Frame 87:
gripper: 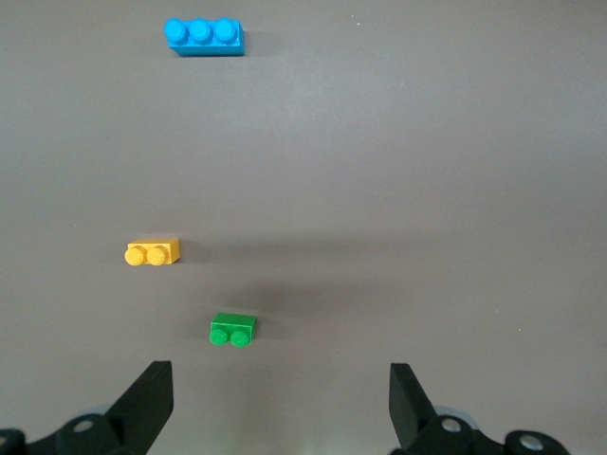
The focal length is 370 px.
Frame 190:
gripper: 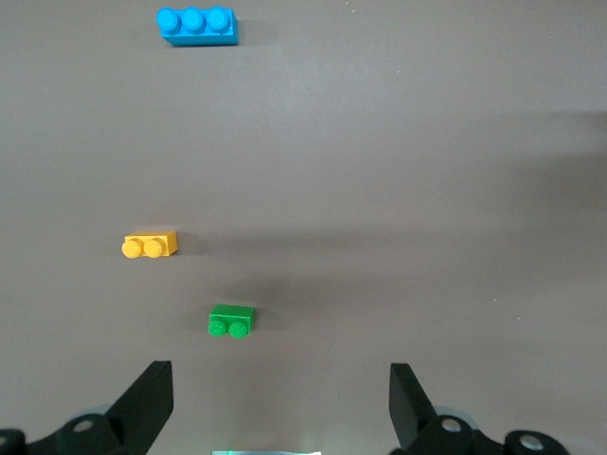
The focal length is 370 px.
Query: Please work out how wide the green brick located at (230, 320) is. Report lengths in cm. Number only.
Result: 6.7
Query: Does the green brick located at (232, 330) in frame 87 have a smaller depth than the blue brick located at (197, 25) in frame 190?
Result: no
